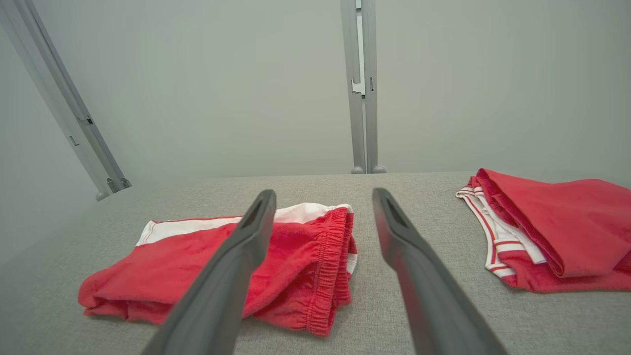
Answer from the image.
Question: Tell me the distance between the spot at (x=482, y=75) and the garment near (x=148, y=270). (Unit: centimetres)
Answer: ~76.3 cm.

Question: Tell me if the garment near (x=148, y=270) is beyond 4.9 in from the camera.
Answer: Yes.

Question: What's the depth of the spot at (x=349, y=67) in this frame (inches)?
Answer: ~25.5 in.

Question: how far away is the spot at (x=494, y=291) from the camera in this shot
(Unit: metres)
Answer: ~0.222 m.

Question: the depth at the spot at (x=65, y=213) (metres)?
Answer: ~0.783 m.

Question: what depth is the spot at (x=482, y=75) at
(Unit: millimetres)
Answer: ~591 mm.

